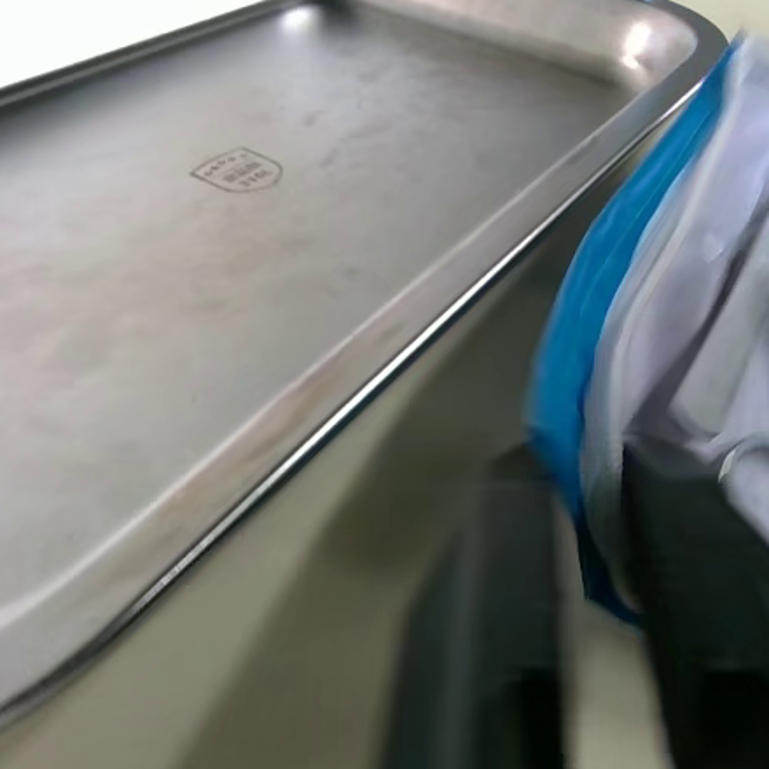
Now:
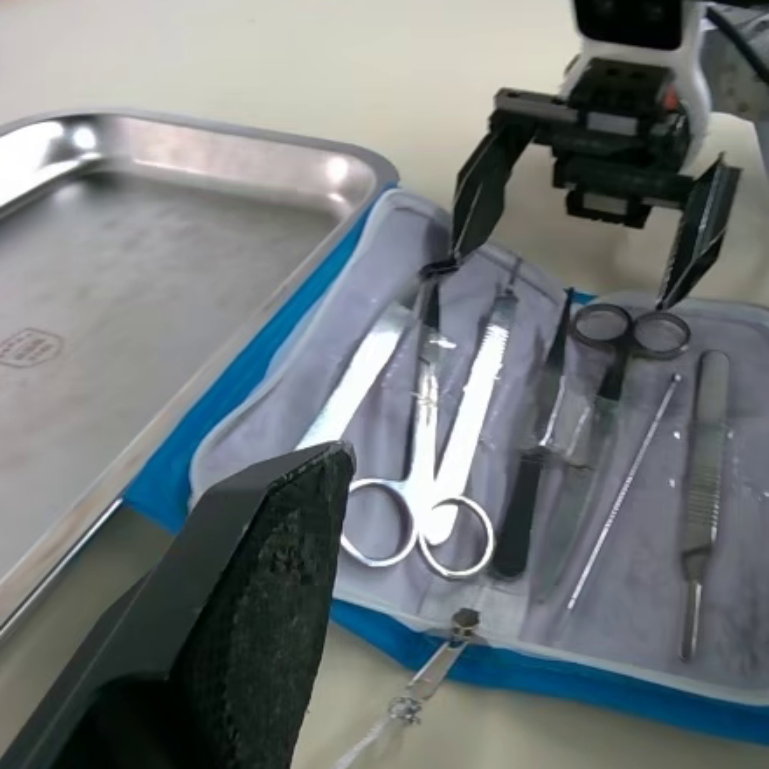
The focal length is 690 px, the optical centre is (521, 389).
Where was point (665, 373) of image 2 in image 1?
out of view
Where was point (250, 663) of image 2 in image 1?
on the gripper
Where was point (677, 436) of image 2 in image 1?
out of view
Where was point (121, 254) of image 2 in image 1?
[357, 85]
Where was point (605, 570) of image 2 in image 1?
out of view
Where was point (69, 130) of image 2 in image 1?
out of view
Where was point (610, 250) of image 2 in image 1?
out of view
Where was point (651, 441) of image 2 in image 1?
out of view
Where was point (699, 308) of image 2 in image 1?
out of view
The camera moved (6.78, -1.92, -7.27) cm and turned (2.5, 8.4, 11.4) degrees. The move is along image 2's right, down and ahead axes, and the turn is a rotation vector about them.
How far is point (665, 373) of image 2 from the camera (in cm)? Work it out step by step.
Match in image 1: out of view, so can't triangulate
Estimated depth ≈ 24.7 cm
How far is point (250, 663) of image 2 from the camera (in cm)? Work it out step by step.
Match in image 1: it moves with the camera, so can't triangulate
Estimated depth ≈ 6.6 cm
